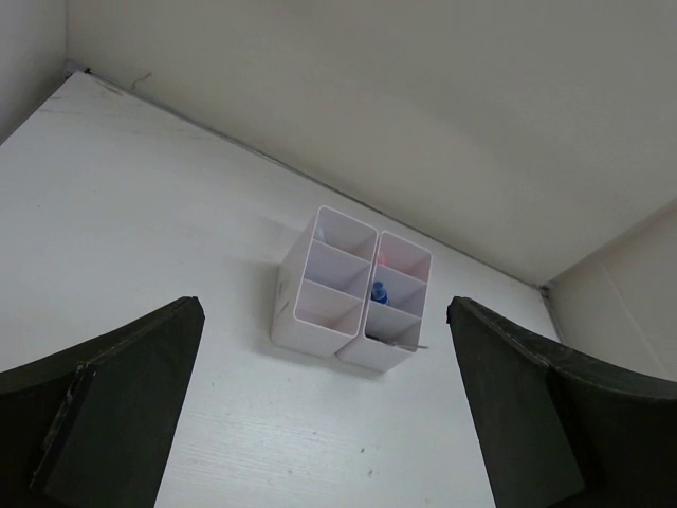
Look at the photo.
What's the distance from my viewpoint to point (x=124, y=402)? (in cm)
Roughly 9.8 centimeters

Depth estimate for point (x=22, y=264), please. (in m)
Roughly 0.440 meters

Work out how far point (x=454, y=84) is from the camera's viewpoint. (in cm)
Roughly 68.9 centimeters

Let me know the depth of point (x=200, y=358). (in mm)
Roughly 485 millimeters

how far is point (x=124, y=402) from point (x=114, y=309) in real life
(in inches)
Roughly 16.6 inches

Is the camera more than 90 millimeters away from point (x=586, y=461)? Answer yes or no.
No

